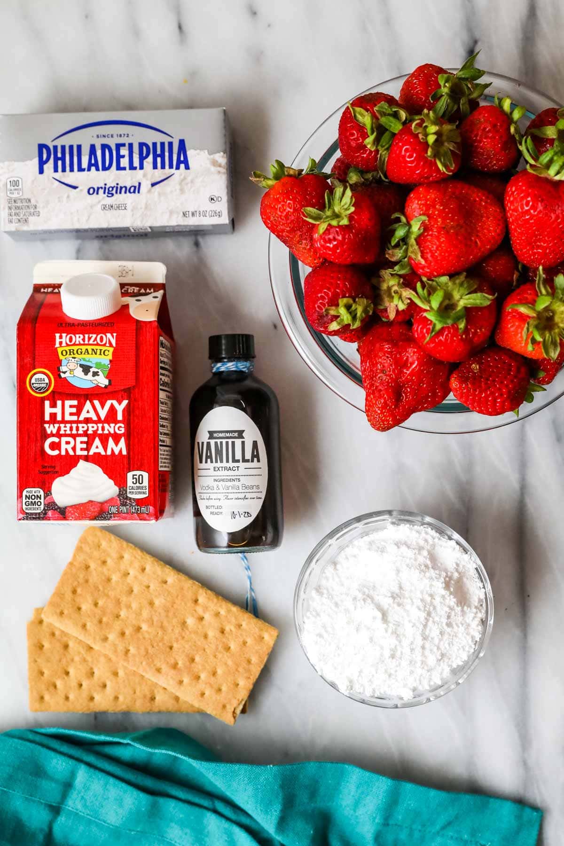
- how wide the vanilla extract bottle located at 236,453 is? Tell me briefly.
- 4.6 cm or so.
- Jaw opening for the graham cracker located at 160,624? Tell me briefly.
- roughly 6.1 cm
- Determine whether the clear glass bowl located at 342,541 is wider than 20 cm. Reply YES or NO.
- NO
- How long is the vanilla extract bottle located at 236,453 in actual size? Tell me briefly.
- About 11.6 cm.
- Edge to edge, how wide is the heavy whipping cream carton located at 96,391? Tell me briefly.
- Maybe 8.0 cm.
